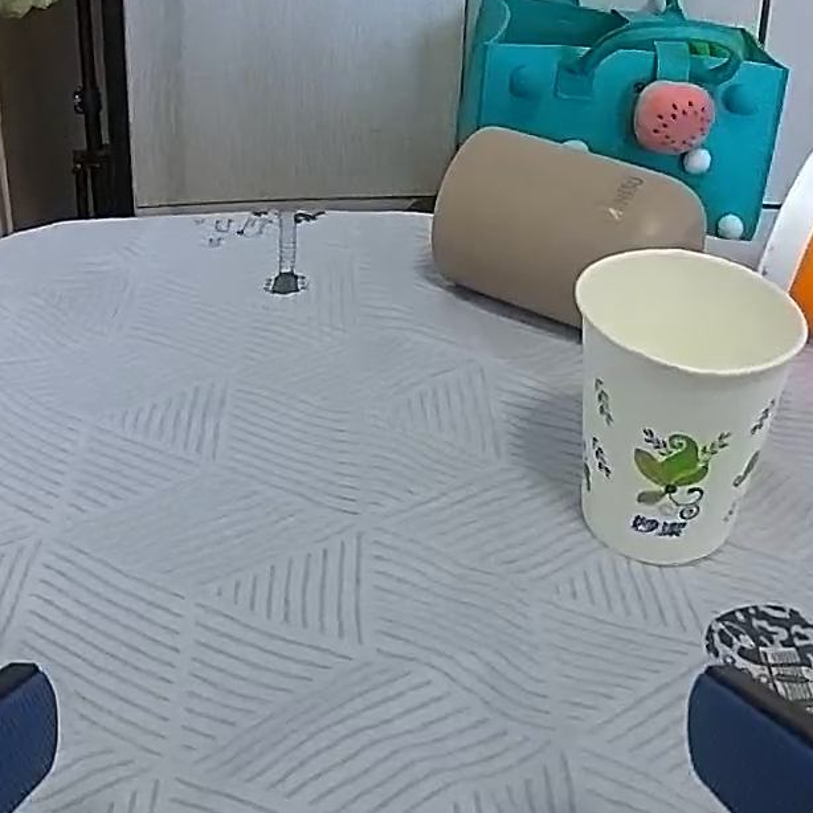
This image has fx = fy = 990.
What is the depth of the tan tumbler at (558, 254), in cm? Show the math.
Real span ≈ 7.3 cm
Endpoints: (538, 315), (593, 154)
Span in pixels = √((593 - 538)² + (315 - 154)²) = 170 px
Depth = focal length × real span / span in pixels = 990 × 7.3 / 170 = 42.5 cm
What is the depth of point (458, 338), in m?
0.408
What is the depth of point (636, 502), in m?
0.291
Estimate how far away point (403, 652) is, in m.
0.266
